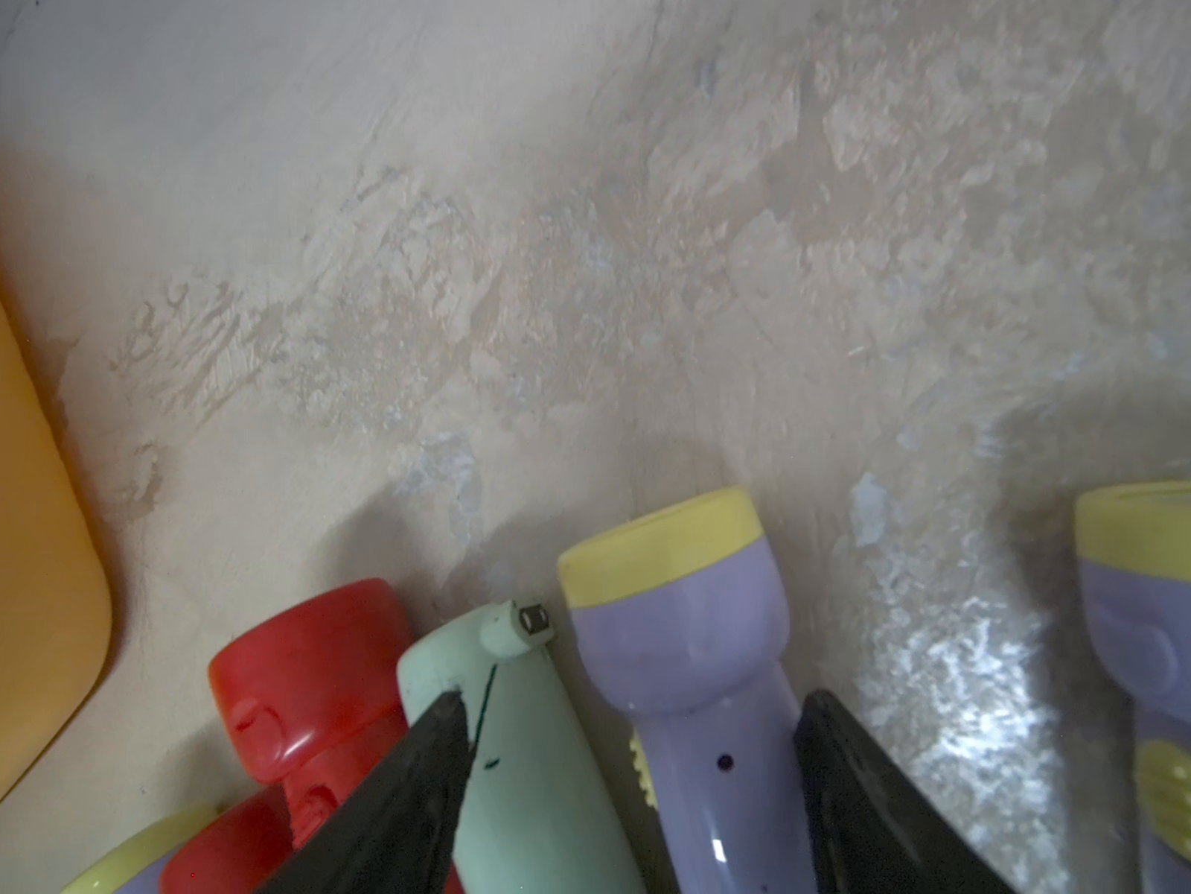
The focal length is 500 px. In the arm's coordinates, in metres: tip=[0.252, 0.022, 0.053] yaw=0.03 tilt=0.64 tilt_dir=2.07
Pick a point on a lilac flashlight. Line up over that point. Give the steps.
Lilac flashlight: at (689, 634)
Going straight down, the gripper lands at: (641, 724)
Error right in the picture ≈ 0.010 m
Error up in the picture ≈ 0.017 m
Picture right, in the arm's axes = (cos(yaw), sin(yaw)) = (cos(0.03), sin(0.03)) = (1.000, 0.030)
Picture up, in the arm's axes = (-sin(yaw), cos(yaw)) = (-0.030, 1.000)
Move = error right × picture right + error up × picture up = 0.010 × (1.000, 0.030) + 0.017 × (-0.030, 1.000) = (0.009, 0.017) m
Target = tip + move = (0.252, 0.022) + (0.009, 0.017) = (0.261, 0.039) m
Length of the move = √(0.009² + 0.017²) = 0.019 m
Lined up before the move (within 0.02 m)? 0.019 < 0.02, so yes
